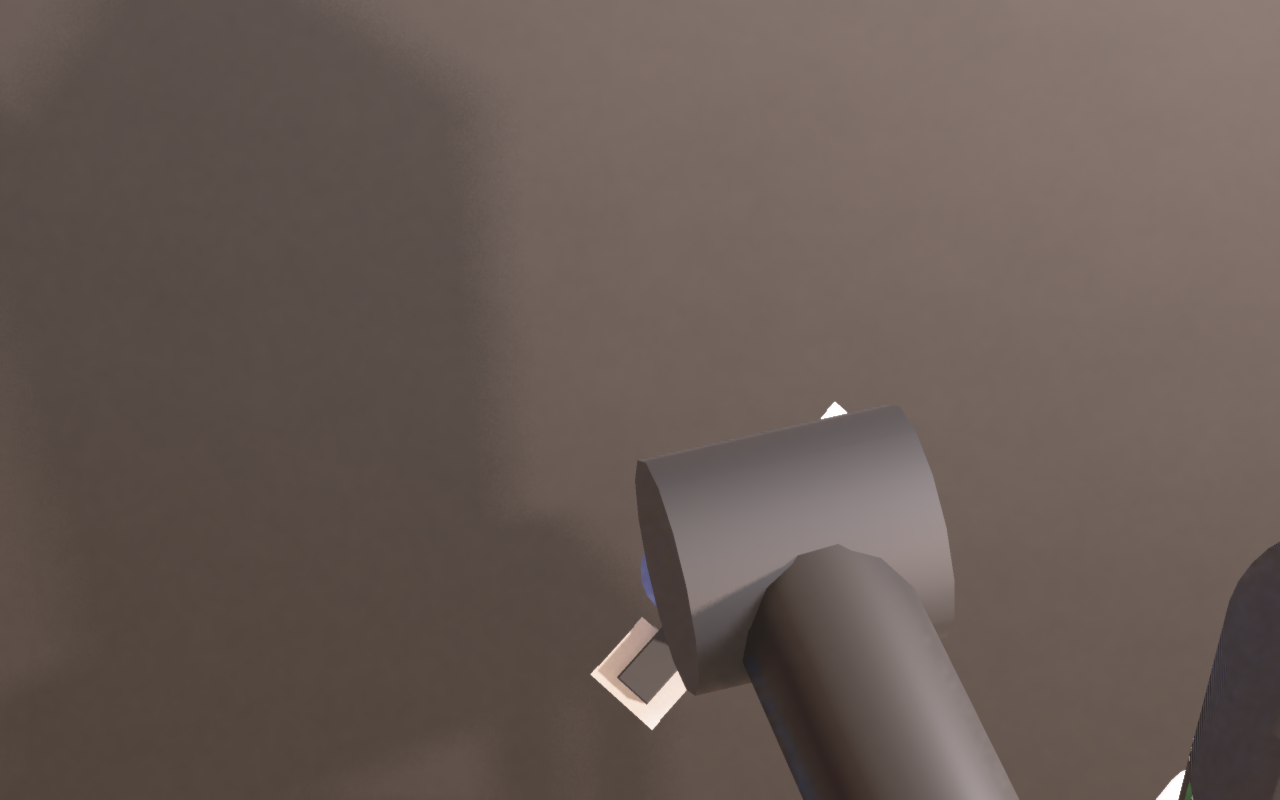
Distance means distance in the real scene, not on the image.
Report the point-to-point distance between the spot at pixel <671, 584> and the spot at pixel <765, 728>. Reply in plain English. The spot at pixel <765, 728> lies at a distance from the spot at pixel <671, 584> of about 3.5 feet.
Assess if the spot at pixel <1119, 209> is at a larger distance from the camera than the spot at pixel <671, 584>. Yes
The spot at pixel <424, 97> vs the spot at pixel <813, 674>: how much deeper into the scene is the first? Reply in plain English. In this image, the spot at pixel <424, 97> is behind the spot at pixel <813, 674> by roughly 2.2 feet.
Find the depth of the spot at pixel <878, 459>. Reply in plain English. The distance between the camera and the spot at pixel <878, 459> comes out to 2.5 feet.
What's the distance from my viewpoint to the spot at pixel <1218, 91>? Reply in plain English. The spot at pixel <1218, 91> sits 4.4 feet from the camera.
